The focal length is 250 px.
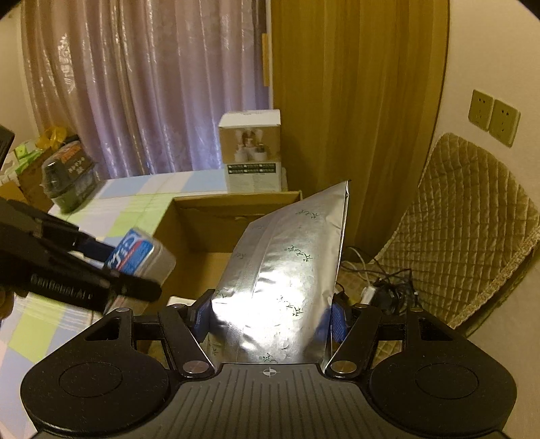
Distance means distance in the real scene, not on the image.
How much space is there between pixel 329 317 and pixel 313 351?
15 mm

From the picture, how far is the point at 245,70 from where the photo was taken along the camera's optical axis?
1112 millimetres

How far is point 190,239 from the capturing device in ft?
1.420

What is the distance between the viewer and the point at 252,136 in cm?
47.9

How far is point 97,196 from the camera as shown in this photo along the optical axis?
0.630 metres

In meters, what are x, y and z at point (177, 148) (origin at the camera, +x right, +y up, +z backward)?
(-0.563, 0.530, -1.425)

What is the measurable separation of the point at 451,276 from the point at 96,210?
91.8 cm

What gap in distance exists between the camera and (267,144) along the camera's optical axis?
48.9 cm

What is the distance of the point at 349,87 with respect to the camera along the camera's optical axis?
0.525 metres

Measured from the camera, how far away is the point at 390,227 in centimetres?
85.1

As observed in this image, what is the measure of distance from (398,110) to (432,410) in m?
0.713

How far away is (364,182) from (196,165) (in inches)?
44.26

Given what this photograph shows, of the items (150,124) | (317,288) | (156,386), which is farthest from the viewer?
(150,124)

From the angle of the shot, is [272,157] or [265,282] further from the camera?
[272,157]

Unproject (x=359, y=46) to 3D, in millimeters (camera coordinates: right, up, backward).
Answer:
(216, 445, -448)

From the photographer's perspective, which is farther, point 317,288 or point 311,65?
point 311,65

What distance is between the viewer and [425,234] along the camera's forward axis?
0.597m

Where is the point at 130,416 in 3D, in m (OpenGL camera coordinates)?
(-0.028, -0.038, -0.036)

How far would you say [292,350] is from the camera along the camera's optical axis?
9.0cm

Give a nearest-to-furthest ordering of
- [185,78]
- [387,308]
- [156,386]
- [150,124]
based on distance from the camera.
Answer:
1. [156,386]
2. [387,308]
3. [185,78]
4. [150,124]

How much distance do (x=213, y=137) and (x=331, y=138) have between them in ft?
3.156

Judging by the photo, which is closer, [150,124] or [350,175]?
[350,175]

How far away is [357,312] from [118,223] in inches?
23.61
